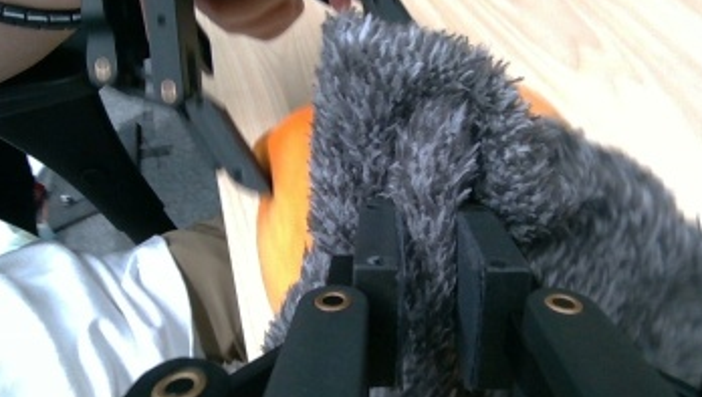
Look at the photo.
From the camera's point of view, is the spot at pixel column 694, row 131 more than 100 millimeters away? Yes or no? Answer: Yes.
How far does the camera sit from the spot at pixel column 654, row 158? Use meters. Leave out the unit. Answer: 0.213
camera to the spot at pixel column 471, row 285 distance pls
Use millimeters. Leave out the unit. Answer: 76
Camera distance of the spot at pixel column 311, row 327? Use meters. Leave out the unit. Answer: 0.062
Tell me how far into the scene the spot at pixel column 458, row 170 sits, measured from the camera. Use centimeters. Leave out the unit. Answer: 8.7
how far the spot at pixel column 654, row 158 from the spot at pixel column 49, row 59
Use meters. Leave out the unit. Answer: 0.423
